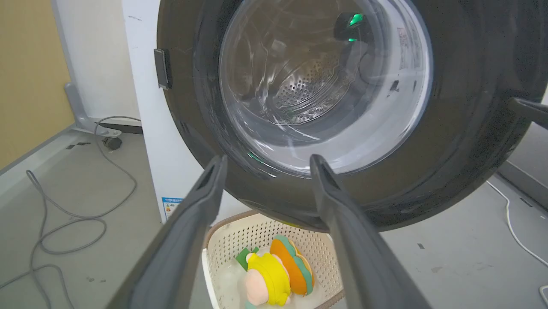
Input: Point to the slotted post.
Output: Not found
Input: What distance is the basket from the camera at (cm)? No need to be exact.
Output: 55
